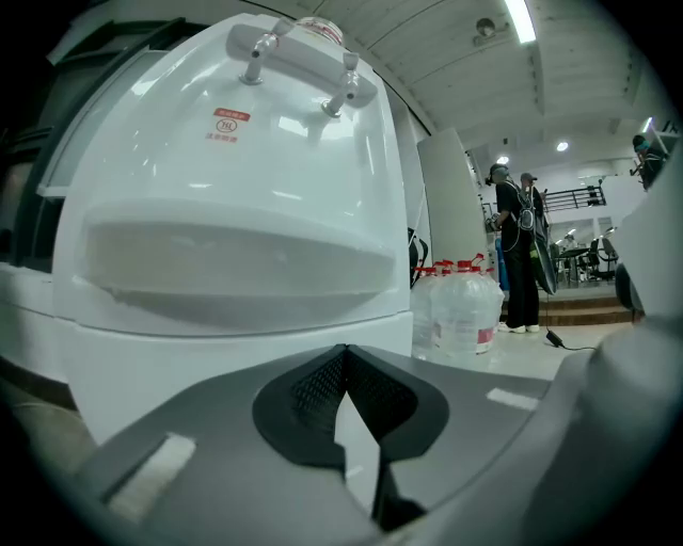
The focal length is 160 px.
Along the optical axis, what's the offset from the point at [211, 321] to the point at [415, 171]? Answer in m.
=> 1.207 metres
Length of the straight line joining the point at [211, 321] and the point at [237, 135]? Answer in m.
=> 0.147 metres
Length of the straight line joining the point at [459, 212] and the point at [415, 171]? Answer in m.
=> 0.594 metres
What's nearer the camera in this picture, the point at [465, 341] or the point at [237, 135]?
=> the point at [237, 135]
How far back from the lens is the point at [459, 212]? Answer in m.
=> 1.014 metres
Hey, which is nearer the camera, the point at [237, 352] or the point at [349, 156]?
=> the point at [237, 352]
